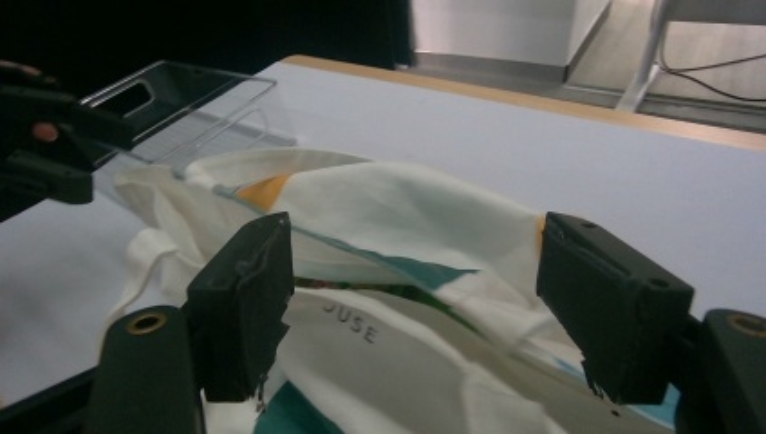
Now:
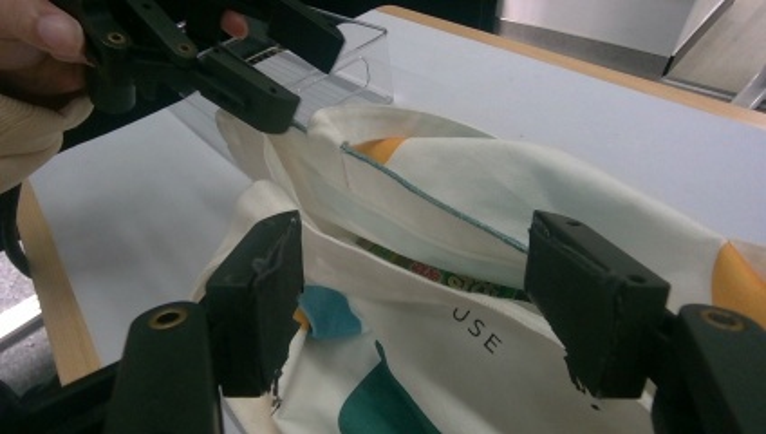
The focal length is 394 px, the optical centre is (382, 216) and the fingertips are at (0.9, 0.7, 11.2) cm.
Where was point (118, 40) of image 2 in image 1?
out of view
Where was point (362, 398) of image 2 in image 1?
[276, 411]
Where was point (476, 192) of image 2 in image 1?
[356, 211]
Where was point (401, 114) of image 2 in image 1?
[287, 154]
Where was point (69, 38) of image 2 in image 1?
out of view
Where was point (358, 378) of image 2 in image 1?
[271, 394]
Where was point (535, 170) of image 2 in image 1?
[399, 183]
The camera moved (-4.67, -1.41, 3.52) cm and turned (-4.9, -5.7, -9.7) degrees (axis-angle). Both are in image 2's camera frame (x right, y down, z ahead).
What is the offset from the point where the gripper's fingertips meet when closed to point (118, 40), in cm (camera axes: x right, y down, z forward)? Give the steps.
In image 1: out of view, so can't triangulate
Depth by eye ≈ 17.7 cm
Right of the camera ≈ -12.0 cm
Down from the camera ≈ -8.0 cm
From the fingertips = (right, down, depth) - fingertips = (-12.0, -8.0, 17.7) - (0.9, 0.7, 11.2) = (-12.9, -8.7, 6.5) cm
Would closing now pinch that exact spot? no
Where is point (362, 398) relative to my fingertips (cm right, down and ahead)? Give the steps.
In image 1: (276, 411)
Lens distortion: small
Without the rotation = (276, 411) rotated by (4.9, 5.7, 9.7) degrees = (293, 351)
Parallax in x = 293 - 362 = -69 px
Pixels from centre = 293 - 382 = -89 px
Depth = (focal length * move right - pixels from centre * move ahead) / parallax = (394 * (-4.67) - (-89) * 3.52) / (-69) = (-1839.98 - (-313.28)) / (-69) = -1526.7 / (-69) = 22.1 cm
Right of the camera = (x - centre x) * depth / focal length = (362 - 382) * 22.1 / 394 = -1.1 cm
Down from the camera = (y - centre y) * depth / focal length = (398 - 216) * 22.1 / 394 = 10.2 cm
From the fingertips = (right, down, depth) - fingertips = (-1.1, 10.2, 22.1) - (0.9, 0.7, 11.2) = (-2.0, 9.5, 10.9) cm
Would closing now pinch that exact spot? no
